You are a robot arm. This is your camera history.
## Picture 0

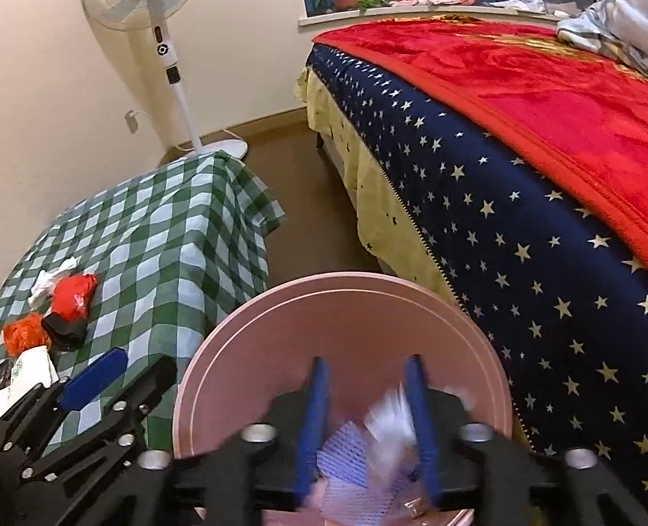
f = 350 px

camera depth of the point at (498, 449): 6.4cm
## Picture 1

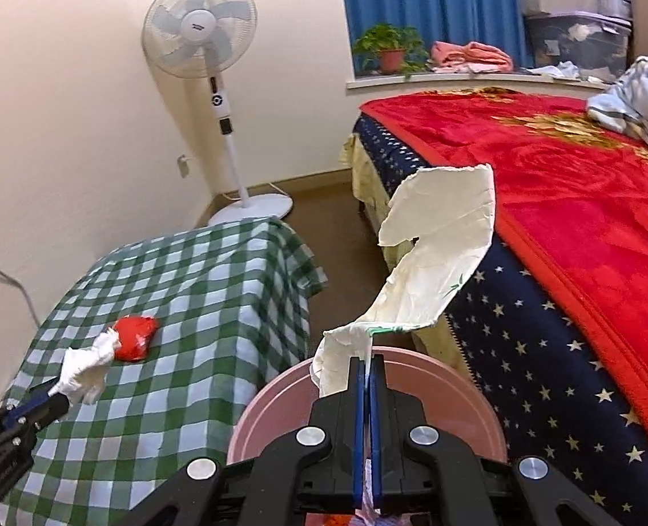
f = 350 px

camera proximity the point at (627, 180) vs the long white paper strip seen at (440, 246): The long white paper strip seen at (440, 246)
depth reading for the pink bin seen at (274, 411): 34.1cm
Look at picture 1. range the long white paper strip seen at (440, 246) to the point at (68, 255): 80.9cm
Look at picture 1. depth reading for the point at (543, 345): 18.9cm
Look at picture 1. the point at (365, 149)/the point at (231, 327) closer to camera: The point at (231, 327)
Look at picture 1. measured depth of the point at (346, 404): 9.3cm
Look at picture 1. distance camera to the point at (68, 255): 63.9cm
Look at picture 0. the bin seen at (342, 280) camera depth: 31.6cm
